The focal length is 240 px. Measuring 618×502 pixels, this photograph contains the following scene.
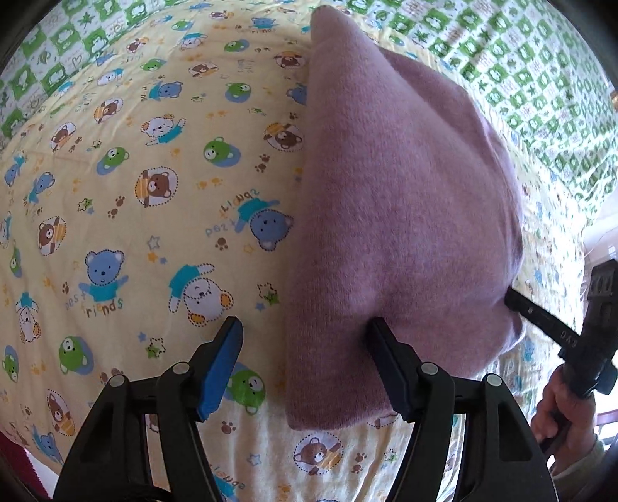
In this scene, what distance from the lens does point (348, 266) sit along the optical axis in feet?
0.329

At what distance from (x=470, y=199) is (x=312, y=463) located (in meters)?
0.207

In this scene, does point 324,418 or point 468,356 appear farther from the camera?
point 468,356

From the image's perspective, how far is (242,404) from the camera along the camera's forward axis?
0.359ft

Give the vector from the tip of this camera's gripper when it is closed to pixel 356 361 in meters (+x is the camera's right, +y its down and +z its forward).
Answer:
(0.026, 0.015, -0.023)

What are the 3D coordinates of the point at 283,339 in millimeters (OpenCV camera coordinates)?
(-12, 45, 129)

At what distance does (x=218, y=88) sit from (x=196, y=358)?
0.699ft

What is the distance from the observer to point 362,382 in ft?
0.349

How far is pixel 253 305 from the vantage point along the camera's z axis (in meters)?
0.130

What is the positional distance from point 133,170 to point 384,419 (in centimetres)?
24.3

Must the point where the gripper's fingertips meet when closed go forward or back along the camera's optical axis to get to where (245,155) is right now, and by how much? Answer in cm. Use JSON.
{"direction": "forward", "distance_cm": 2.5}

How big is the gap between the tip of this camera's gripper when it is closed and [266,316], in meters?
0.021

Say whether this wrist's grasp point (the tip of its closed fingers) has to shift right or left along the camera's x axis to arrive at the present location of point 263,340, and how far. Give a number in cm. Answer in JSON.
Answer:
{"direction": "left", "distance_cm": 2.2}

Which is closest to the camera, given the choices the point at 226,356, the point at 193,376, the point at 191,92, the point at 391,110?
the point at 193,376

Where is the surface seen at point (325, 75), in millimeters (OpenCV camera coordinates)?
(13, -111, 111)

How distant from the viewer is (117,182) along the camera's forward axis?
12.2 centimetres

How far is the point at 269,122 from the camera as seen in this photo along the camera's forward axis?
16.9cm

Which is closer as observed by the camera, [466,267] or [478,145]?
[466,267]

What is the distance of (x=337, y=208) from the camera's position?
3.93 inches

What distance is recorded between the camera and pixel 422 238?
0.369 feet

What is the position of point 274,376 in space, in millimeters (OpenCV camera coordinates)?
(-16, 65, 121)

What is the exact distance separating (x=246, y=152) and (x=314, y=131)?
6.8 centimetres

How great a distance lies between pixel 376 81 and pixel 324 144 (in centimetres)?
6.7

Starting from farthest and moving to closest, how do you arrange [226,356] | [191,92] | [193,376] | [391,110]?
[191,92]
[391,110]
[226,356]
[193,376]

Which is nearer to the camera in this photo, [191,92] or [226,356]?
[226,356]

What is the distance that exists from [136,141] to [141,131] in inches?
0.40

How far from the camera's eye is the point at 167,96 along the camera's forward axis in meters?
0.148
